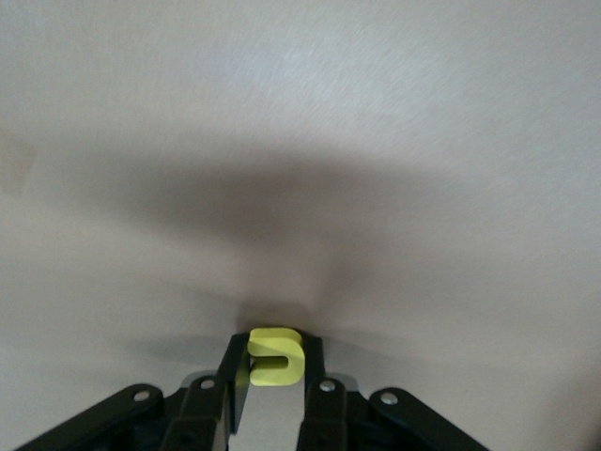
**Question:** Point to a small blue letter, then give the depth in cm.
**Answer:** I don't see the small blue letter anywhere in the frame.

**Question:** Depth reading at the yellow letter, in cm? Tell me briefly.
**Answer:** From the viewpoint of this photo, the yellow letter is 15.5 centimetres away.

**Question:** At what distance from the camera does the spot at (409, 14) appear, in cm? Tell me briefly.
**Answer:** The range from the camera to the spot at (409, 14) is 12.9 centimetres.

